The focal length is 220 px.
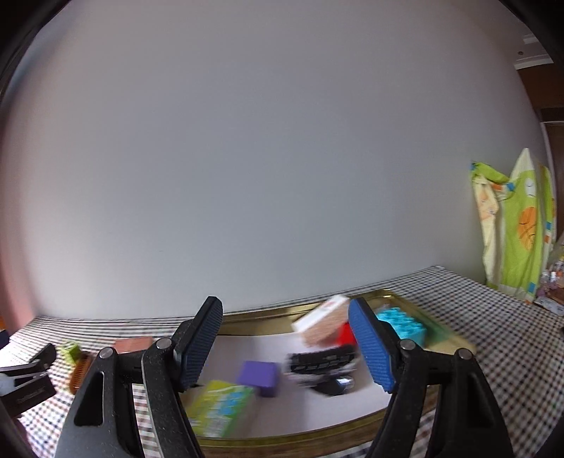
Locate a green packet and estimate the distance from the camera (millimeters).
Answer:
[220,407], 134 millimeters

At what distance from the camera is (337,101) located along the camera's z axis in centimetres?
36.2

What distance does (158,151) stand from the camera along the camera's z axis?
0.320m

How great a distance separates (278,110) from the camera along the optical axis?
0.347m

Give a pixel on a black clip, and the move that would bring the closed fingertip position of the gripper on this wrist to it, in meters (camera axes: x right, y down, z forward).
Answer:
(323, 363), offset (0.034, 0.072, 0.042)

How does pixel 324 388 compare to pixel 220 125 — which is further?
pixel 220 125

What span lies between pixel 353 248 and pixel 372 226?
0.063m

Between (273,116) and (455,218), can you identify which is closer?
(273,116)

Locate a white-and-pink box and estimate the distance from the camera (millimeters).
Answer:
[323,322], 245 millimeters

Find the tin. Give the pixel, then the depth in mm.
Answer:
(268,319), 288 mm

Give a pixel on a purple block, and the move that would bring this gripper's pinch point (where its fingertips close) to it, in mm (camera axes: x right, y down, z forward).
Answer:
(259, 377), offset (-25, 97, 54)

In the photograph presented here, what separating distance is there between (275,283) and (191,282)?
0.517 ft

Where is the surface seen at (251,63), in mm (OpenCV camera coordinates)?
(-64, -352, 315)

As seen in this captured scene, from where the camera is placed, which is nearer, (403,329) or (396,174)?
(403,329)

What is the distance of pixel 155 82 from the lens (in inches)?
11.26

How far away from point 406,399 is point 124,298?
18.82 inches

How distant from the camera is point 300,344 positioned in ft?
0.868

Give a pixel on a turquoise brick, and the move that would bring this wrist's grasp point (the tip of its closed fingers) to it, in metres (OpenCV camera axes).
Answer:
(404, 326), offset (0.135, 0.058, 0.076)

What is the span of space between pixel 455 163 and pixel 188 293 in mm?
753

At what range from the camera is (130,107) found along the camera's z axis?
0.287 m

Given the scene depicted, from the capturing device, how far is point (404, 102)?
1.272 ft

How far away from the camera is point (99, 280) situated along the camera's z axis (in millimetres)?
329

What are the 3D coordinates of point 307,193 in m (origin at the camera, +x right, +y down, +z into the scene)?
(0.043, -0.088, 0.383)
